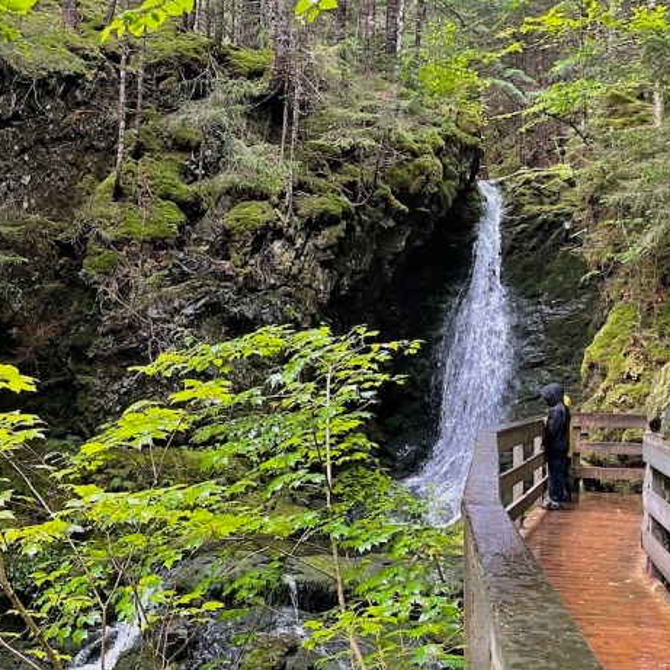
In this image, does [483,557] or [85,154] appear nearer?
[483,557]

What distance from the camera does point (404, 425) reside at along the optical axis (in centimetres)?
1841

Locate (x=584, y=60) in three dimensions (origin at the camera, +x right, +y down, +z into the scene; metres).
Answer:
(5.10, -5.58, 15.69)

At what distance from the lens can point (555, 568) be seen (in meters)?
6.83

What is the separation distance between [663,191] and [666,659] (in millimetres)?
8557

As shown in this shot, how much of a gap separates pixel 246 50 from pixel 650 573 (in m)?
16.5

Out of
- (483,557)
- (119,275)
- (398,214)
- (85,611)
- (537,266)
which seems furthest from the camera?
(537,266)

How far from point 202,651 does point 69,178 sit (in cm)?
1039

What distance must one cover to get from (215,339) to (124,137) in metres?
4.94

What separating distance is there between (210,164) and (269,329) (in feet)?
41.1

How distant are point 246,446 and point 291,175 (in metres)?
11.8

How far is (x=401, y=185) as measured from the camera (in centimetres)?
1769

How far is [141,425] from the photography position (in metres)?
3.85

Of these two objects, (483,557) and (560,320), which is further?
(560,320)

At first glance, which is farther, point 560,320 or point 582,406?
point 560,320

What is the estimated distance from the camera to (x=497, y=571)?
87.5 inches

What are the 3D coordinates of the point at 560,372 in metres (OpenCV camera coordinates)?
(5.63, 0.98, 18.68)

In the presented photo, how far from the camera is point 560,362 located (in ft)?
61.9

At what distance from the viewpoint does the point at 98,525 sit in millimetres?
3746

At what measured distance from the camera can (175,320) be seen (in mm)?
14522

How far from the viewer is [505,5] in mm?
19246

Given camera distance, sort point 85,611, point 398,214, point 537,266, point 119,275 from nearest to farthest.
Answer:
point 85,611 → point 119,275 → point 398,214 → point 537,266

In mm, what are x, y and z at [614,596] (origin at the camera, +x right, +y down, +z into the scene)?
(2313, 2176, 6077)
